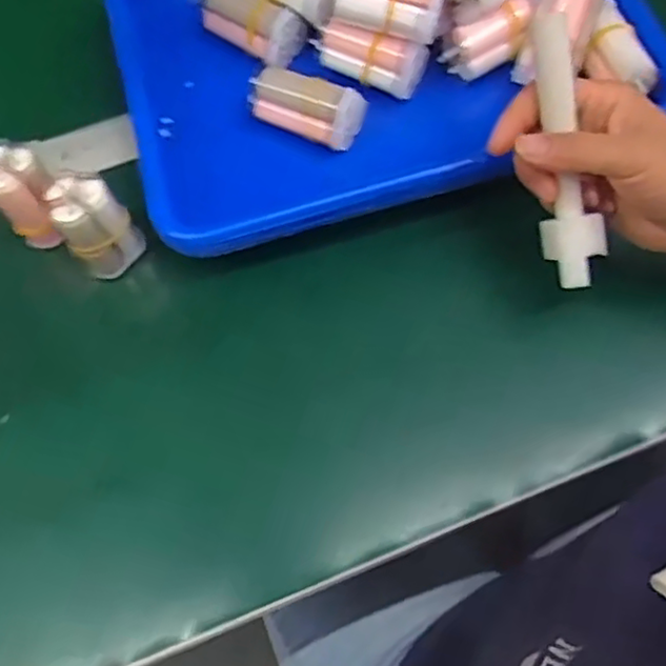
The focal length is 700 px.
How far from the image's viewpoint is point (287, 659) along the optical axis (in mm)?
534

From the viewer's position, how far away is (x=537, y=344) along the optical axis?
51.2cm

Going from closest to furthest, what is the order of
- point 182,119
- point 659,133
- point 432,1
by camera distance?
point 659,133 < point 432,1 < point 182,119

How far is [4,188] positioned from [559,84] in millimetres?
304

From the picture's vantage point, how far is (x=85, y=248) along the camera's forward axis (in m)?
0.403

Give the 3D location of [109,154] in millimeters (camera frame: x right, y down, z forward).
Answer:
(-147, -118, 467)

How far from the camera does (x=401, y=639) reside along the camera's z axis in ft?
1.650

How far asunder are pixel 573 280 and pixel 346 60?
0.677 feet

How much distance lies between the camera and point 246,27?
0.450m

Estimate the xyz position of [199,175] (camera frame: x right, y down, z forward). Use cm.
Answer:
(-8.2, -9.8, 43.5)

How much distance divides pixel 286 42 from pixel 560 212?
0.213m

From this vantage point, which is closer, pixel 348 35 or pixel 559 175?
pixel 559 175

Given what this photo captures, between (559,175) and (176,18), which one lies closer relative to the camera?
(559,175)

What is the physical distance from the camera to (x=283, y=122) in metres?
0.435

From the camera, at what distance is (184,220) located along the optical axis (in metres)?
0.407

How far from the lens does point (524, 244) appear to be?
1.384 feet

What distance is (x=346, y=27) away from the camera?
0.430 metres

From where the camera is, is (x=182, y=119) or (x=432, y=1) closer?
(x=432, y=1)

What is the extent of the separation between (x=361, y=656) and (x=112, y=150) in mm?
392

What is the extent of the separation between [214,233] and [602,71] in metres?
0.255

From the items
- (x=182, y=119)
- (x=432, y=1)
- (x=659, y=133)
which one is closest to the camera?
(x=659, y=133)

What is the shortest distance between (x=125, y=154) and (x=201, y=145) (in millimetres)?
53

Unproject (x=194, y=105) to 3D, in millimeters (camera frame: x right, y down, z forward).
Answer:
(-91, -150, 465)
